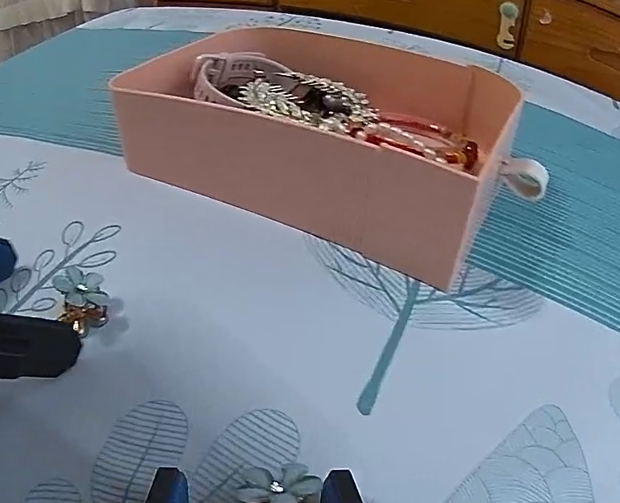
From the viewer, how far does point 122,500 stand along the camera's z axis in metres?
0.113

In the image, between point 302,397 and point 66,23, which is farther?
point 66,23

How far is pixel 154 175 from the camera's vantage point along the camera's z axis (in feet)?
0.753

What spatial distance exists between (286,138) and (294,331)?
70mm

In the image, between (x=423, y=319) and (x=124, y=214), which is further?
(x=124, y=214)

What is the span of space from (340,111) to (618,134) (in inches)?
9.46

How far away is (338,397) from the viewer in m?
0.143

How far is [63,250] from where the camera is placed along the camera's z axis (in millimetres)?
190

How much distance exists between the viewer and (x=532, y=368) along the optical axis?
0.512ft

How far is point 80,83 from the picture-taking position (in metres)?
0.346

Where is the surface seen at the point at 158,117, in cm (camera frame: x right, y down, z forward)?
(-6.2, -6.0, 20.6)

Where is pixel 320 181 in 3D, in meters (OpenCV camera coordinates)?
(0.004, -0.026, 0.184)

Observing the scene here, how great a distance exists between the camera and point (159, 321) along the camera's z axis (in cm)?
16.2

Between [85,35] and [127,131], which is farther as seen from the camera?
[85,35]

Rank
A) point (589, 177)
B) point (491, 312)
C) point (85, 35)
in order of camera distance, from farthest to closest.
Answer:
1. point (85, 35)
2. point (589, 177)
3. point (491, 312)

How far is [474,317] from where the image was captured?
6.77 inches

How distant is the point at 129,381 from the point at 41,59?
408 mm

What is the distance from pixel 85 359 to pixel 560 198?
0.236 meters

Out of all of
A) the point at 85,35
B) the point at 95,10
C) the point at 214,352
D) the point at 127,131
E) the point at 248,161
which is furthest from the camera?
the point at 95,10

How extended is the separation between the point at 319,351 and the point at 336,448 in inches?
1.36

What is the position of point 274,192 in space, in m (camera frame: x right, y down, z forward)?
(-0.013, -0.023, 0.199)

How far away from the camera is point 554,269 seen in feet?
0.650

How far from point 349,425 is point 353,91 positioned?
188mm
